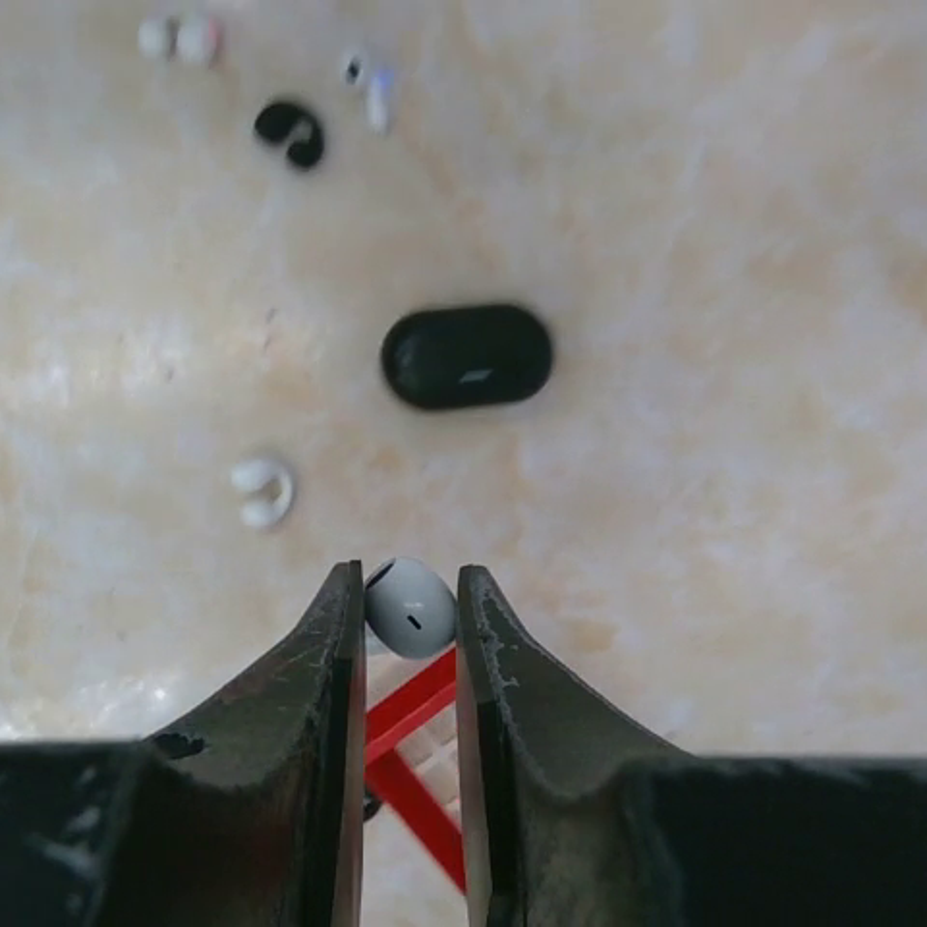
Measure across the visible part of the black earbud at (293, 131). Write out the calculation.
Real span ≈ 2.8 cm
Edge pixels: (263, 108), (324, 156)
Span in pixels = √((324 - 263)² + (156 - 108)²) = 78 px
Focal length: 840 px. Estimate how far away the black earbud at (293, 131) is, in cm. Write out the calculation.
Depth = focal length · real span / span in pixels = 840 · 2.8 / 78 = 30.2 cm
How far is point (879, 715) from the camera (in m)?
0.372
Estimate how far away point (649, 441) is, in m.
0.347
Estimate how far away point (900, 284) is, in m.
0.355
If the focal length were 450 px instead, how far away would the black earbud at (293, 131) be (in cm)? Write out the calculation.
Depth = focal length · real span / span in pixels = 450 · 2.8 / 78 = 16.2 cm
